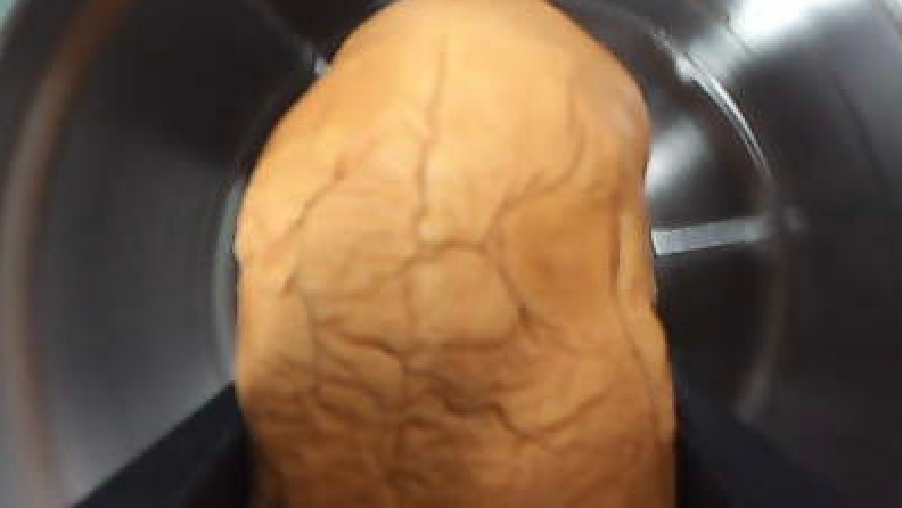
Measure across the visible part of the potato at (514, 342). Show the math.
True span ~ 4.7 cm
Opposite edges: (235, 342), (666, 342)
Apparent span = 666 - 235 = 431 px
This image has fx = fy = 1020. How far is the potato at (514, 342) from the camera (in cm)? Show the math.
Depth = focal length * true span / apparent span = 1020 * 4.7 / 431 = 11.1 cm
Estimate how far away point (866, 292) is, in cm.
16.5
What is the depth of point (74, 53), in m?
0.151
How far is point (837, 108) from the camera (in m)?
0.163
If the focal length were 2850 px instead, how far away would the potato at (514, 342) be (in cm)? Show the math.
Depth = focal length * true span / apparent span = 2850 * 4.7 / 431 = 31.1 cm
